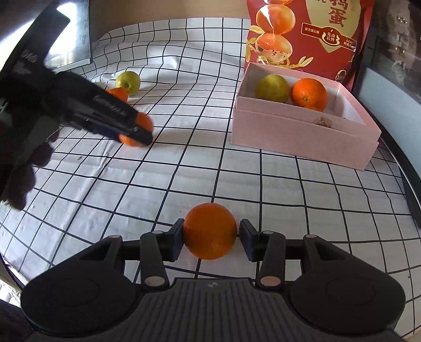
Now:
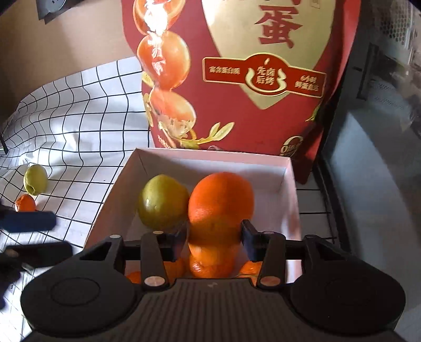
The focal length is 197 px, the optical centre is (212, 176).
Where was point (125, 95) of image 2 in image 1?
[222, 42]
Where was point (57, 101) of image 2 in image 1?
[151, 38]
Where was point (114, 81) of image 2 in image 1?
[216, 30]
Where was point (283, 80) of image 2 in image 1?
[338, 40]
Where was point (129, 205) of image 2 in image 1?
[249, 88]
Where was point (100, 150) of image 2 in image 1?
[198, 73]
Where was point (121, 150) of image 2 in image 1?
[217, 76]
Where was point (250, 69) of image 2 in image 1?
[324, 32]
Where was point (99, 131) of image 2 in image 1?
[200, 59]
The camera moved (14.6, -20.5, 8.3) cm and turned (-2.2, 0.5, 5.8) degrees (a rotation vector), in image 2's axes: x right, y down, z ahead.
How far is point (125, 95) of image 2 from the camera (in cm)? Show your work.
In image 1: (222, 42)
Lens distortion: too large to triangulate
Depth by eye: about 31.3 cm
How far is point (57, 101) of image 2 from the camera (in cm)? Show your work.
In image 1: (151, 38)
Lens distortion: too large to triangulate
Depth by eye: about 32.0 cm
